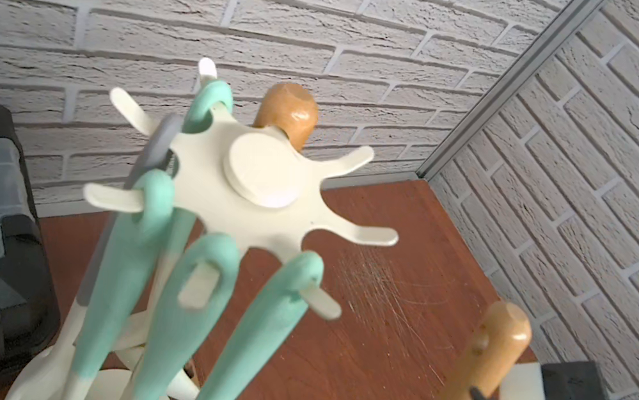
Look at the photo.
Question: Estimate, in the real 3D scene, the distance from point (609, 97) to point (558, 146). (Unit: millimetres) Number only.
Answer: 105

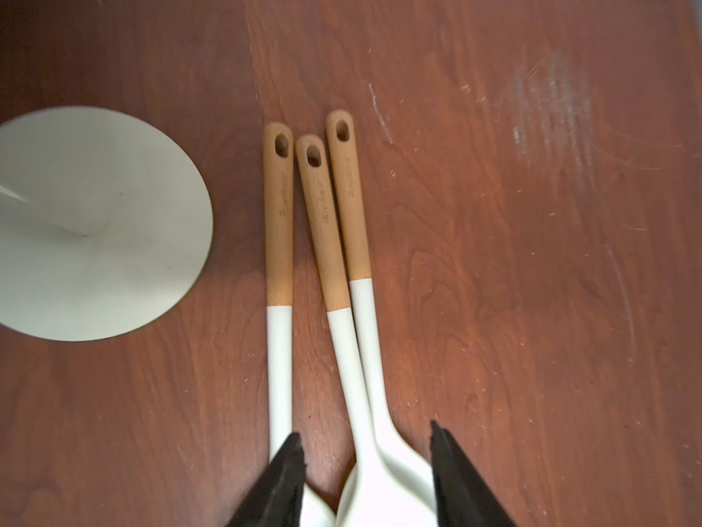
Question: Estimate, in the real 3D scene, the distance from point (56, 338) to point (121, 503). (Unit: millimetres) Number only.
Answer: 104

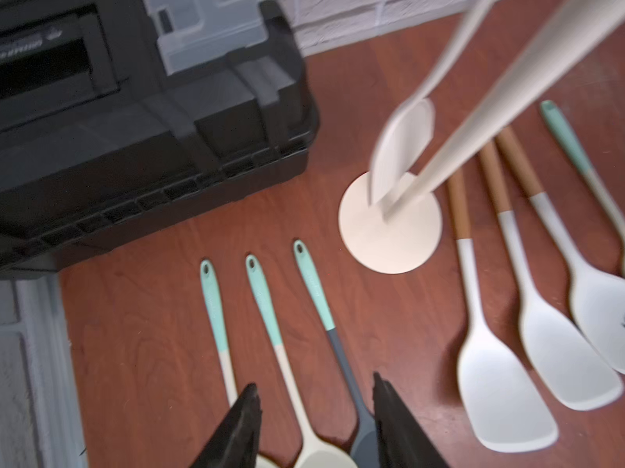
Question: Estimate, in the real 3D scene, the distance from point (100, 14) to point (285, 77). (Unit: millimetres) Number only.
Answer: 148

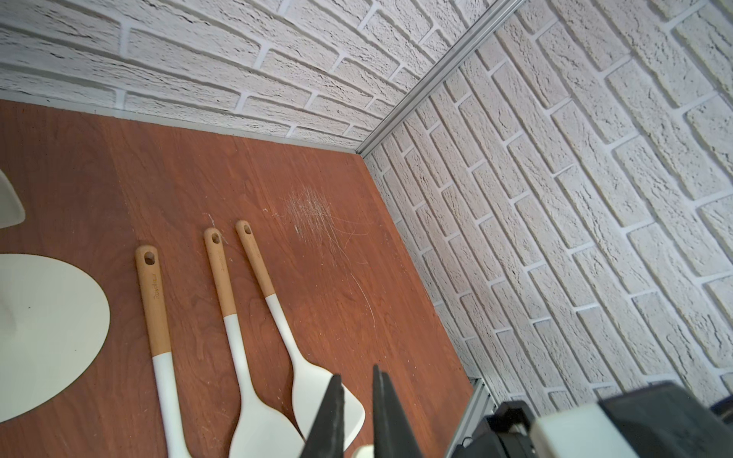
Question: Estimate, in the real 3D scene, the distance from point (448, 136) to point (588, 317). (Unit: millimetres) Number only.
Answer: 495

